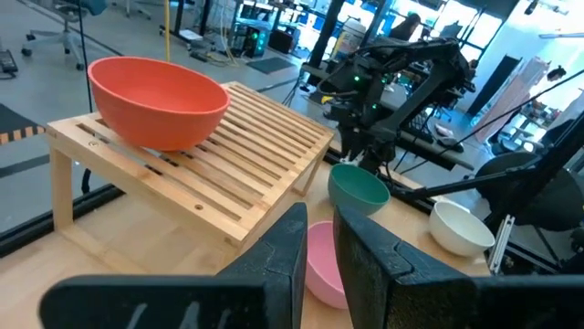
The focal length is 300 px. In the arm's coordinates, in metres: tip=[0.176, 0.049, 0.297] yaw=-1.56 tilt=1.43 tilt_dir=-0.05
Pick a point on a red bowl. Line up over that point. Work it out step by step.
Red bowl: at (181, 100)
Going straight down, the gripper lands: below the picture
Gap right in the picture ~ -0.141 m
Gap up in the picture ~ 0.311 m
Picture right, in the arm's axes = (cos(yaw), sin(yaw)) = (cos(-1.56), sin(-1.56)) = (0.011, -1.000)
Picture up, in the arm's axes = (-sin(yaw), cos(yaw)) = (1.000, 0.011)
Move = gap right * picture right + gap up * picture up = -0.141 * (0.011, -1.000) + 0.311 * (1.000, 0.011) = (0.309, 0.144) m
New position = tip + move = (0.176, 0.049) + (0.309, 0.144) = (0.485, 0.193) m
Length of the move = sqrt(0.309**2 + 0.144**2) = 0.341 m
Lined up to begin with (within 0.02 m)? 0.341 >= 0.02, so no
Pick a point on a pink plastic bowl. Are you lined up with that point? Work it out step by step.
Pink plastic bowl: at (319, 243)
Going straight down, the gripper lands: below the picture
Gap right in the picture ~ 0.128 m
Gap up in the picture ~ 0.293 m
Picture right, in the arm's axes = (cos(yaw), sin(yaw)) = (cos(-1.56), sin(-1.56)) = (0.011, -1.000)
Picture up, in the arm's axes = (-sin(yaw), cos(yaw)) = (1.000, 0.011)
Move = gap right * picture right + gap up * picture up = 0.128 * (0.011, -1.000) + 0.293 * (1.000, 0.011) = (0.294, -0.125) m
New position = tip + move = (0.176, 0.049) + (0.294, -0.125) = (0.470, -0.076) m
Length of the move = sqrt(0.294**2 + (-0.125)**2) = 0.319 m
Lined up (within 0.02 m)? 0.319 >= 0.02, so no
